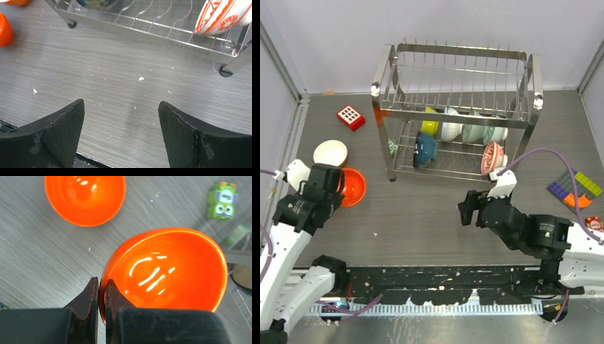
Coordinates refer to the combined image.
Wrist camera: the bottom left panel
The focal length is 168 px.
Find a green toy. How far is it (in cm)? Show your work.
Position in the image: (222, 200)
Edge pixels: (221, 219), (223, 181)
Size in the image = √((223 − 221)² + (219 − 181)²) = 38 px
Real size ≈ 7.2 cm
Distance from the camera = focal length × real size ÷ size in the image = 168 × 7.2 ÷ 38 = 31.8 cm
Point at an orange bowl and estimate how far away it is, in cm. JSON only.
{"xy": [168, 272], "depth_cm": 17.4}
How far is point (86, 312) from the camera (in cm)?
7.4
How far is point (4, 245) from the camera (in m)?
0.269
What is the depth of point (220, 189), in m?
0.326
